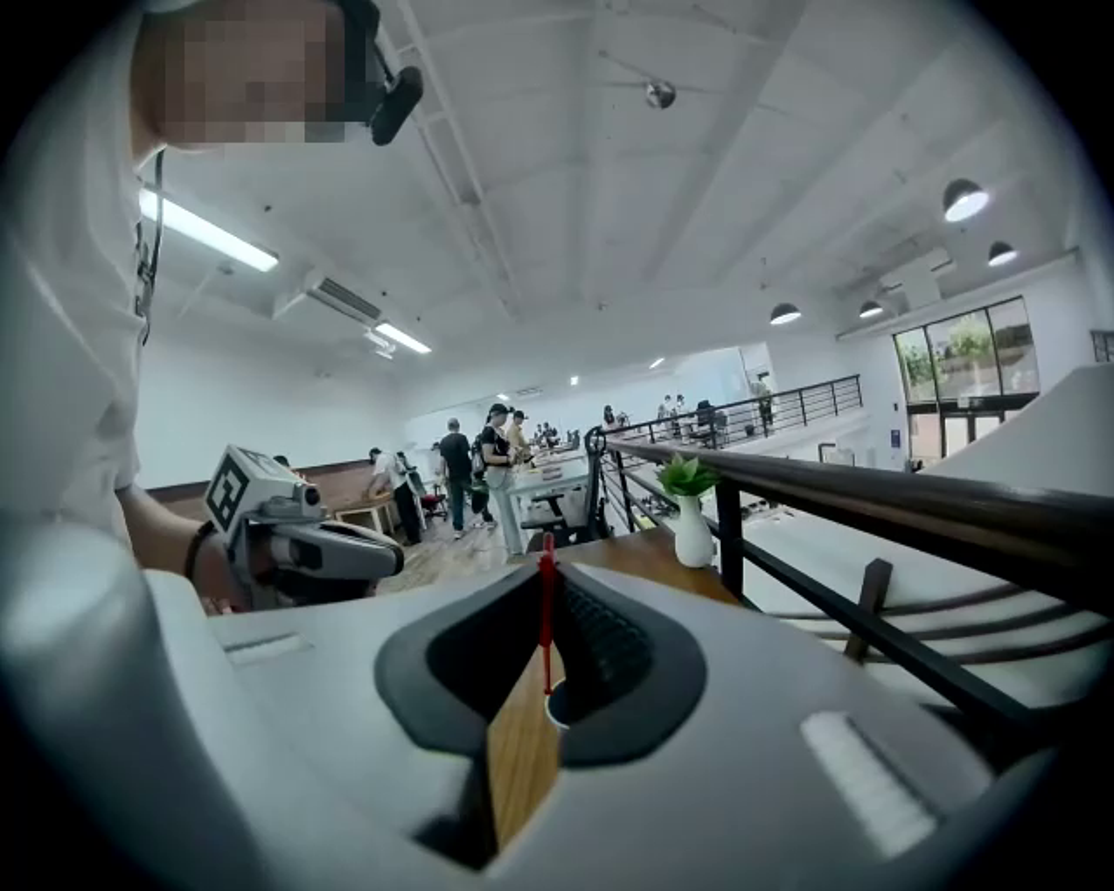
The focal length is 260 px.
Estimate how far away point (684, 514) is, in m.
0.653
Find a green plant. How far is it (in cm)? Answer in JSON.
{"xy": [683, 477], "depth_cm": 63.1}
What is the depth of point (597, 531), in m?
1.492
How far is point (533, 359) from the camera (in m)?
4.658
